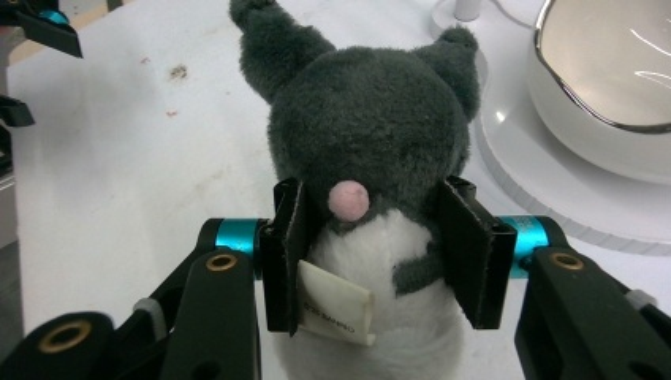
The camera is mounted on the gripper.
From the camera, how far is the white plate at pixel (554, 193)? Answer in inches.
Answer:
Close to 8in.
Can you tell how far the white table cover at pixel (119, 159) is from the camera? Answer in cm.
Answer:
Its depth is about 29cm.
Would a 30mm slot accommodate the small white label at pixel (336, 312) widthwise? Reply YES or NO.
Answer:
YES
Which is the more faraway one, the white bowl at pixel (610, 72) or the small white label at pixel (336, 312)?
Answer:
The white bowl is farther.
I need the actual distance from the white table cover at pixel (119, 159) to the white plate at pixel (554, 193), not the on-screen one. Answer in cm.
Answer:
Roughly 32cm.
